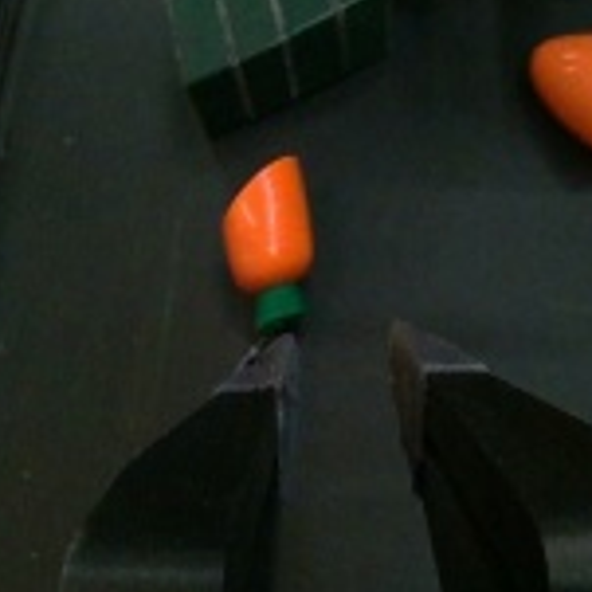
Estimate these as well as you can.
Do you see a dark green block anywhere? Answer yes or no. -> yes
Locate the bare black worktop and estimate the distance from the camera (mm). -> [92, 139], 305 millimeters
